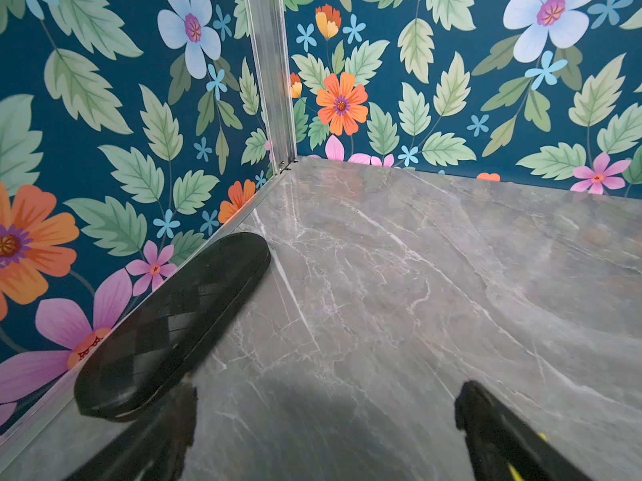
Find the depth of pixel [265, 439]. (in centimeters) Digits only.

16.5

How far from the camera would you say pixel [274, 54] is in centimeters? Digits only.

40.3

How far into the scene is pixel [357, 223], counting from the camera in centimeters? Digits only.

32.1

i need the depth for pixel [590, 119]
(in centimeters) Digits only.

31.5

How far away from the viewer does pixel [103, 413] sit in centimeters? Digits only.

15.6

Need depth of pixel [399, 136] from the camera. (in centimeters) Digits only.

41.9

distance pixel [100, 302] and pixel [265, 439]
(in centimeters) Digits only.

20.3

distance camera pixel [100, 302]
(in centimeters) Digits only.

25.9

